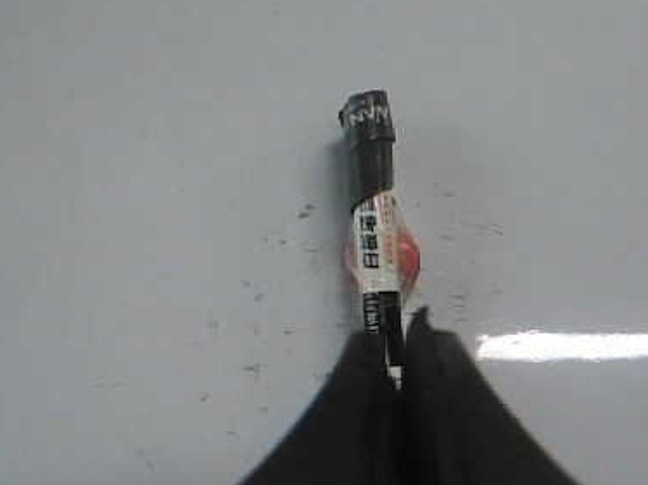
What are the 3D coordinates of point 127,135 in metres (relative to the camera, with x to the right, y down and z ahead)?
(-0.083, -0.046, 0.368)

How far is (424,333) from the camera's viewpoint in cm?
12.2

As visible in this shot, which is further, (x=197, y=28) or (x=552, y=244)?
(x=197, y=28)

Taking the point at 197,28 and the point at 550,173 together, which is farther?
the point at 197,28

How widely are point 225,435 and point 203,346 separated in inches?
1.42

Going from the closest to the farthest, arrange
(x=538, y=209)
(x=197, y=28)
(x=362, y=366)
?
(x=362, y=366) → (x=538, y=209) → (x=197, y=28)

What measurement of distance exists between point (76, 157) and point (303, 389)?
13.7 centimetres

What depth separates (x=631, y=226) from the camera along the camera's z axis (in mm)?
337

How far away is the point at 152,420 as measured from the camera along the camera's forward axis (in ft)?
1.13

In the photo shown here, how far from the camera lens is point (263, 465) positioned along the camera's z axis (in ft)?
0.29

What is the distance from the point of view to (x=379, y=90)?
1.093ft

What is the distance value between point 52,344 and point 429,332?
265mm

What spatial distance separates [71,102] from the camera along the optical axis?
1.225 feet

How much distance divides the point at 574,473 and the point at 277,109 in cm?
19.0

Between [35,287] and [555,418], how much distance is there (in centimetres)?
21.5

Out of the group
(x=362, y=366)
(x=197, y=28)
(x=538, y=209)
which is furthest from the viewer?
(x=197, y=28)

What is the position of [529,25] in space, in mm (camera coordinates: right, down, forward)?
(89, -94, 357)

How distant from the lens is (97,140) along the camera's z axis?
0.37m

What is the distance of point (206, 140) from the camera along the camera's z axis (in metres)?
0.36

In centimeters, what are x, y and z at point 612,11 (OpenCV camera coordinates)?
(12.5, -10.0, 35.4)

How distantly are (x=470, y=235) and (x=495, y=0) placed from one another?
105mm

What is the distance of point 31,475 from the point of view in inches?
13.66

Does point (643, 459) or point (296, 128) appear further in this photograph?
point (296, 128)
